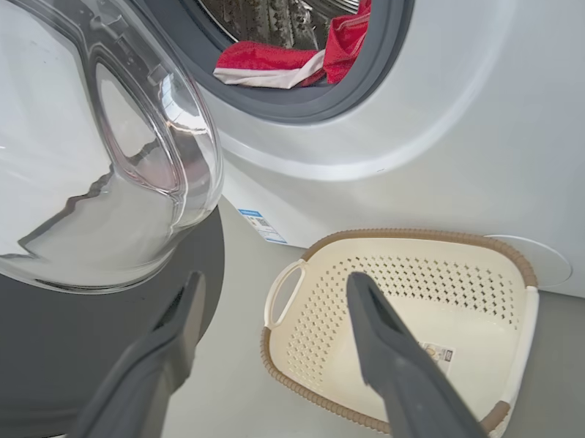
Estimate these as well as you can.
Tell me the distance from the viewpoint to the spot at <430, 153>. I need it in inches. Maybe 13.5 in.
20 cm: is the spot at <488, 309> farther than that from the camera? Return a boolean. true
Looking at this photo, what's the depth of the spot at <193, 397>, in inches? Somewhere near 24.2 in.
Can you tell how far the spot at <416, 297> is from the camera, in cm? 52.1 cm or so.
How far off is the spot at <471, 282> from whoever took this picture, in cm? 44.8 cm.
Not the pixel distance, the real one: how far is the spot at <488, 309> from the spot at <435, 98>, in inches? It's about 11.0 in.
